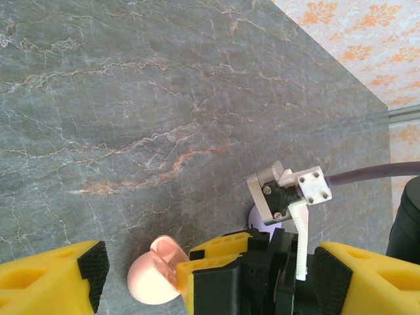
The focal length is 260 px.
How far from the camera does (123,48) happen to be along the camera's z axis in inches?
9.16

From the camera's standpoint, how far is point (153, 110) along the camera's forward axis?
0.809ft

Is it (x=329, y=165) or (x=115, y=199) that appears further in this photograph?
(x=329, y=165)

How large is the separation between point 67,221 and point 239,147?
19.9 cm

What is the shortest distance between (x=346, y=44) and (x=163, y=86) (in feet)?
1.313

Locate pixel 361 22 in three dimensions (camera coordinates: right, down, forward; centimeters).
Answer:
(25.4, -22.3, 42.0)

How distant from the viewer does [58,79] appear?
0.197m

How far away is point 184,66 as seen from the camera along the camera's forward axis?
27.4cm

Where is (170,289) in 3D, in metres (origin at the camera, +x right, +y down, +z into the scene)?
(-0.029, 0.107, 0.209)

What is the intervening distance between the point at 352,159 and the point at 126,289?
0.488 meters

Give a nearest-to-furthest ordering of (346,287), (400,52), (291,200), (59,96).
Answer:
(346,287)
(291,200)
(59,96)
(400,52)

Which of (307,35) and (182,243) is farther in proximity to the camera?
(307,35)

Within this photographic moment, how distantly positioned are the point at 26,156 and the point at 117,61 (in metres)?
0.109

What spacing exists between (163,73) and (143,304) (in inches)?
8.42

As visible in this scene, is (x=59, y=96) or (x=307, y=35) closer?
(x=59, y=96)

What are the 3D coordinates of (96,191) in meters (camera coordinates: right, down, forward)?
(-0.089, 0.027, 0.207)

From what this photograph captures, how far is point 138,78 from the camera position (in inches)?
9.40

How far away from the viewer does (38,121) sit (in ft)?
0.611

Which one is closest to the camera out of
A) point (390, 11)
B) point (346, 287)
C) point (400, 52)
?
point (346, 287)

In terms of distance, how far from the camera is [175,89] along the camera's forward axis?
0.867 feet

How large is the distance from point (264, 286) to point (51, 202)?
0.164m

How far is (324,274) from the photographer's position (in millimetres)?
83

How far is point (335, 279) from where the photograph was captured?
7.7cm
